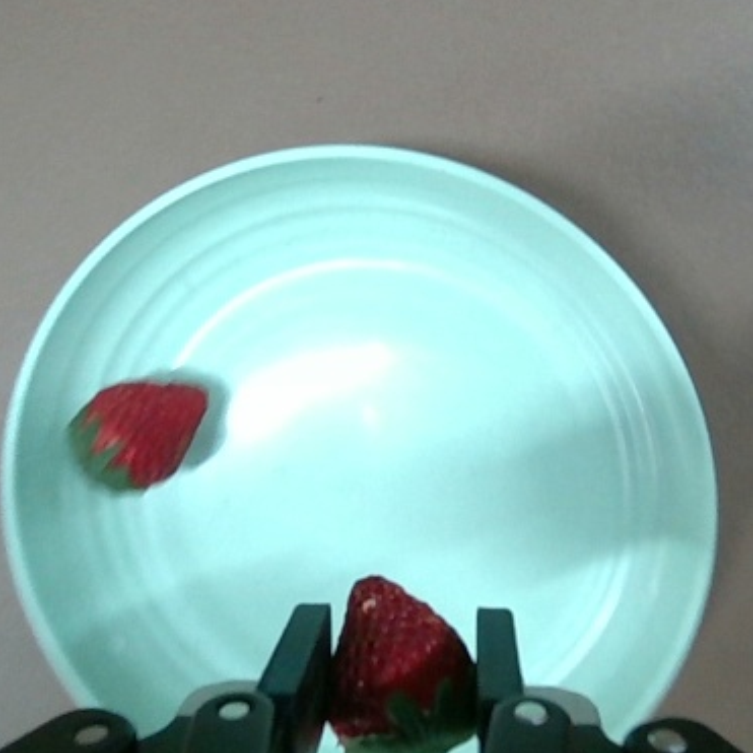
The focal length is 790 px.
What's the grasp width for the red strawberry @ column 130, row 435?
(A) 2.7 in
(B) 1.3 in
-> (B) 1.3 in
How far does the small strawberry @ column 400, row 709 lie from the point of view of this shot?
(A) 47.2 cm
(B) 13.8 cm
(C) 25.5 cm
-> (B) 13.8 cm
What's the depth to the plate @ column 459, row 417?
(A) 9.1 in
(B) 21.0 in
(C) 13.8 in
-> (A) 9.1 in
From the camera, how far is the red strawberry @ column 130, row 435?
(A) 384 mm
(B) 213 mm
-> (B) 213 mm
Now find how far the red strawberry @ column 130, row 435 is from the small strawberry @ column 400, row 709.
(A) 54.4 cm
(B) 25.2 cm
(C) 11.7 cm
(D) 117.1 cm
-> (C) 11.7 cm
